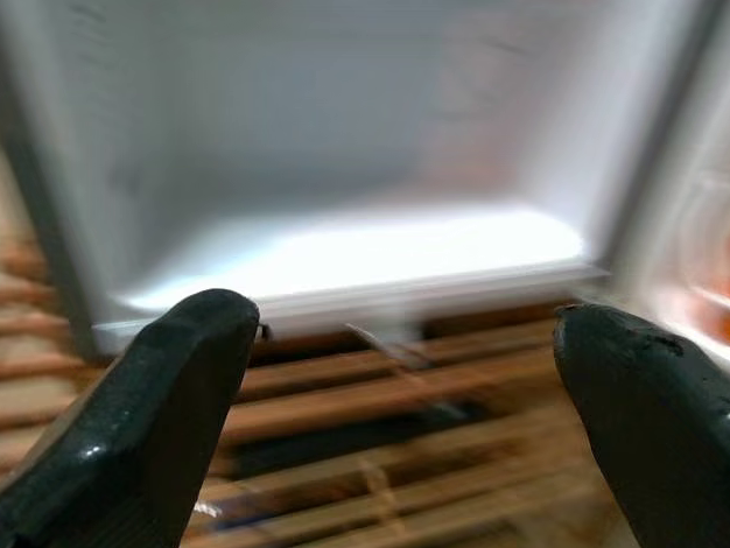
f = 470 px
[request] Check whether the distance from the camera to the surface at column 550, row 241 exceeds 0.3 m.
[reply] Yep
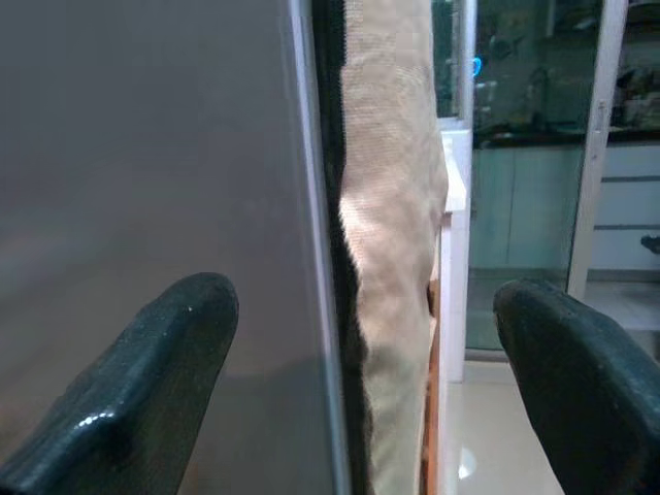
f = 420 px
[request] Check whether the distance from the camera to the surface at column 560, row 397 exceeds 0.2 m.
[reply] Nope
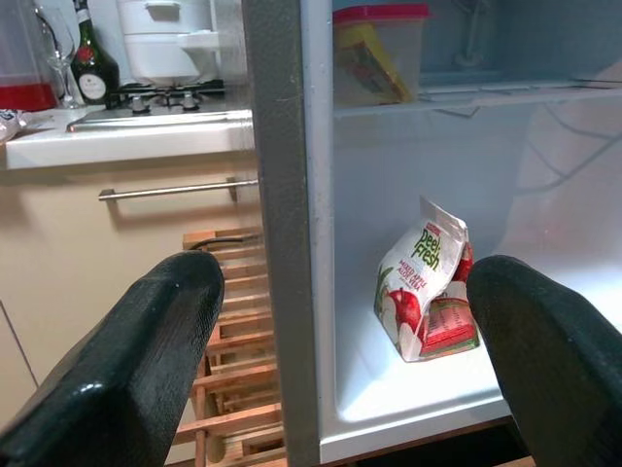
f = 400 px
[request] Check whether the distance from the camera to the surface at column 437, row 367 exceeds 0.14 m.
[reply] Yep
